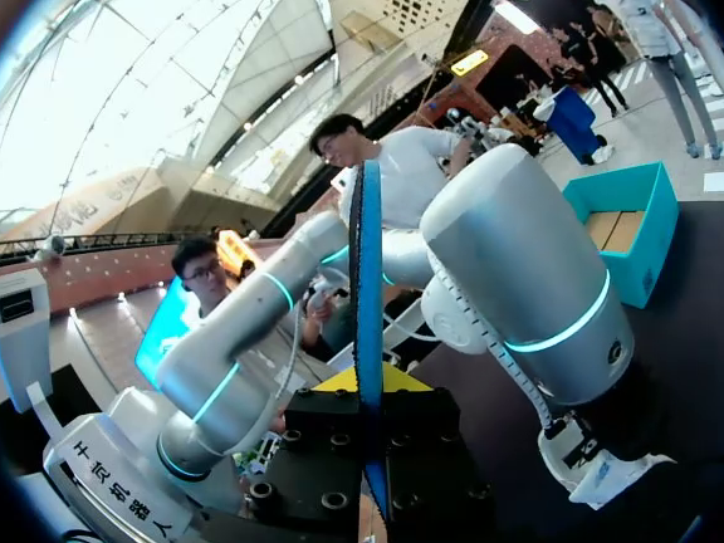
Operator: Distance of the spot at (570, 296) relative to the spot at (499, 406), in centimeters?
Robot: roughly 49.2 centimeters
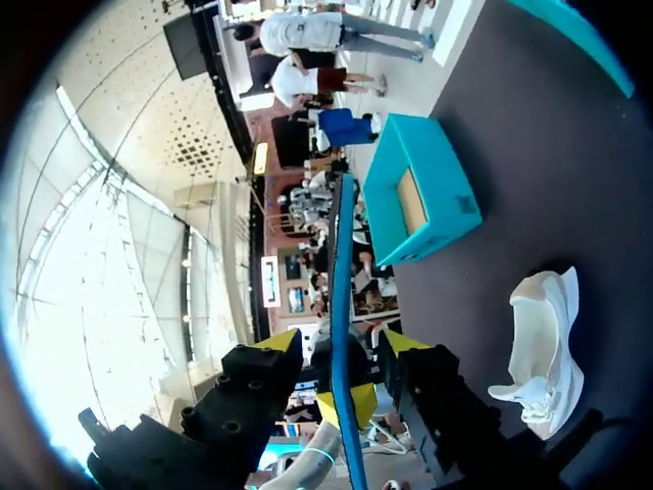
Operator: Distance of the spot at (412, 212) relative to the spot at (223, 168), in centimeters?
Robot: roughly 731.4 centimeters
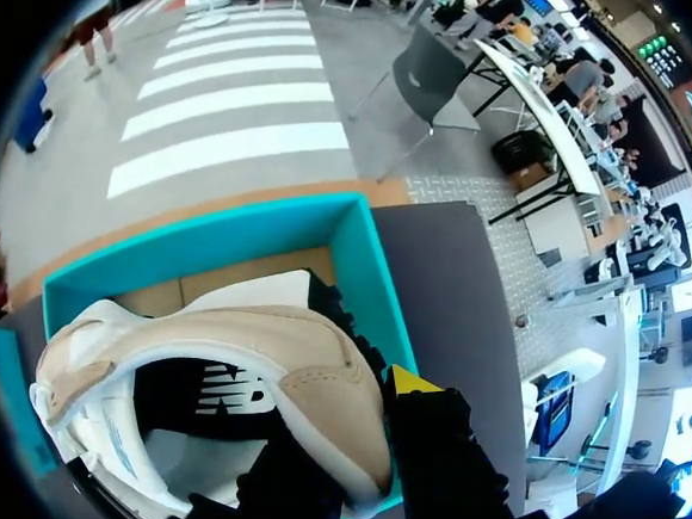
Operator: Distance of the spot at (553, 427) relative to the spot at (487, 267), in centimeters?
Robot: roughly 184.9 centimeters
